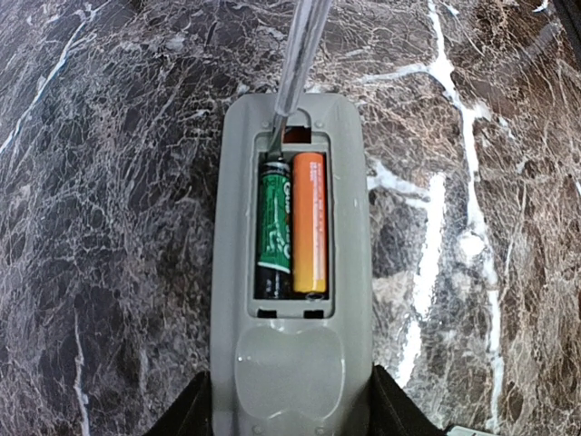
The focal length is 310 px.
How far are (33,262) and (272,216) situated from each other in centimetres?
11.9

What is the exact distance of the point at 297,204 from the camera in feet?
0.30

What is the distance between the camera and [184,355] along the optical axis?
101 millimetres

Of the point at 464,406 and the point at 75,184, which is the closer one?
the point at 464,406

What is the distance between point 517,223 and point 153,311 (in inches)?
5.90

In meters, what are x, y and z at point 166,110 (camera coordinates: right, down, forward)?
(-0.052, -0.048, 0.126)

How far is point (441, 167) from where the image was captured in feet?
0.37

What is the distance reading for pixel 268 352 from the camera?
8.0 centimetres

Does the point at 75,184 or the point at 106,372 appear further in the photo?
the point at 75,184

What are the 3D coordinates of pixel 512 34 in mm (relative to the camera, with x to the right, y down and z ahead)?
(140, -112, 130)

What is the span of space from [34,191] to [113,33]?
102mm

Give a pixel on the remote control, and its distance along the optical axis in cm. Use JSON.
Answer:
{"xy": [290, 363], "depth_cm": 7.9}

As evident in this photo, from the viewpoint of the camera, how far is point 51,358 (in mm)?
102

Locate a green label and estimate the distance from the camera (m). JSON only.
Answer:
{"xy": [275, 222], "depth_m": 0.091}

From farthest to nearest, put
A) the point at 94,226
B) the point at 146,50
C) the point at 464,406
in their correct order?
1. the point at 146,50
2. the point at 94,226
3. the point at 464,406

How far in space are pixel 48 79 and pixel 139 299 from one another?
150 millimetres

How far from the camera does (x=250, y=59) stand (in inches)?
5.12

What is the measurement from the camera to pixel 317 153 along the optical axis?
0.318ft

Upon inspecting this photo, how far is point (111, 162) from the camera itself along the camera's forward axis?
0.399 feet
